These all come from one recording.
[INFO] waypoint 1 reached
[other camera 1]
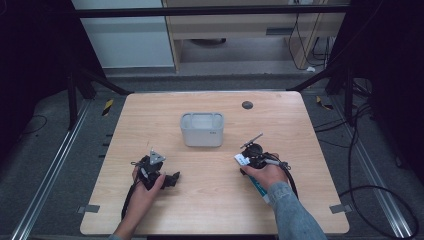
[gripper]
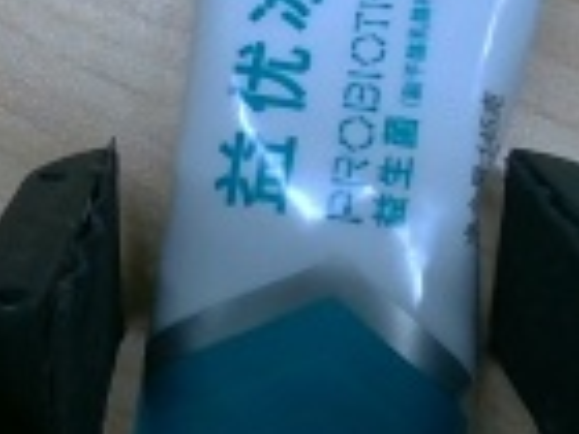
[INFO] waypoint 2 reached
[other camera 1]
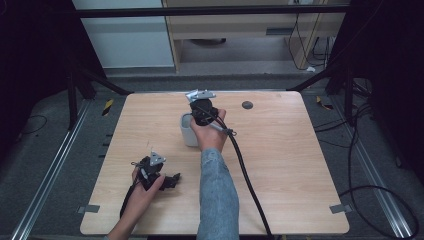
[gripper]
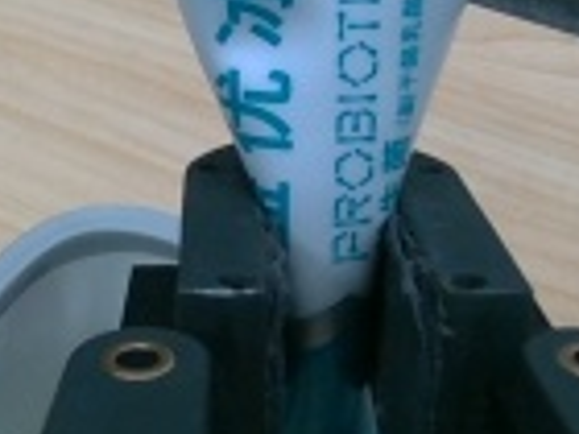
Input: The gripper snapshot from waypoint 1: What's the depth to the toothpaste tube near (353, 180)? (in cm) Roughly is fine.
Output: About 10cm
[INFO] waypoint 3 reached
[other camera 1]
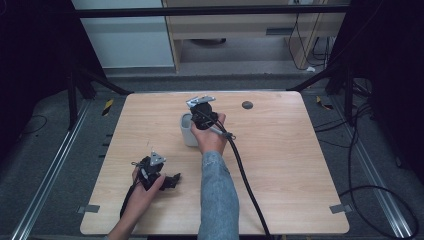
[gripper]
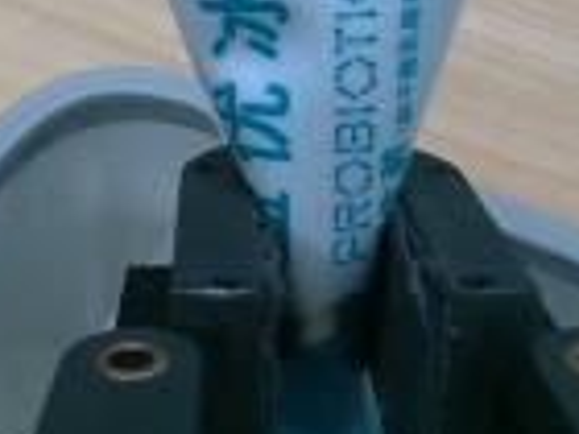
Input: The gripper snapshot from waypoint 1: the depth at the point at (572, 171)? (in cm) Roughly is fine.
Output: About 9cm
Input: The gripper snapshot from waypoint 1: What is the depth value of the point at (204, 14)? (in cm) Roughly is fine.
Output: About 10cm
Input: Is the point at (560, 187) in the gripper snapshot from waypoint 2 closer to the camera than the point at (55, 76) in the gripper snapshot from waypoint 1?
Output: No
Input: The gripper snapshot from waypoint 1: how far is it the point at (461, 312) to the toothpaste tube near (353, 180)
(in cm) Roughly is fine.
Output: About 2cm
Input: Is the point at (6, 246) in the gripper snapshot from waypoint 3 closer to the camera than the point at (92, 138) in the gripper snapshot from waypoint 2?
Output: Yes
